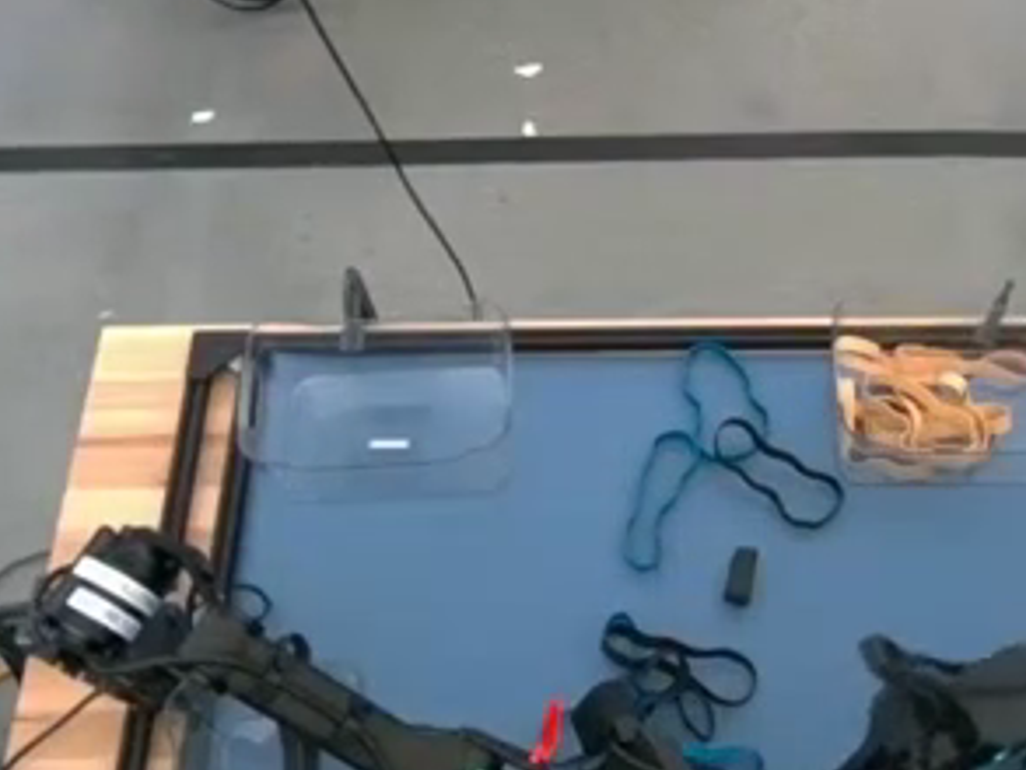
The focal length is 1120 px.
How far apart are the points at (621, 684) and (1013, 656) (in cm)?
30.6
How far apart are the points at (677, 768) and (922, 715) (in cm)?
17.3
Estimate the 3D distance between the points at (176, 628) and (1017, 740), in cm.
65.4
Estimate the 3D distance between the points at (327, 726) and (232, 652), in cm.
7.6
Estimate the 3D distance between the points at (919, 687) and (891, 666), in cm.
6.2
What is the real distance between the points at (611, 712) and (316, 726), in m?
0.240
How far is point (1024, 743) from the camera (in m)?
0.773
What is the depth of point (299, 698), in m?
0.684
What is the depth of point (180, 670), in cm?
65.1
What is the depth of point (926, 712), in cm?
75.0
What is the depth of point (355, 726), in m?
0.704
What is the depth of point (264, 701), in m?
0.672
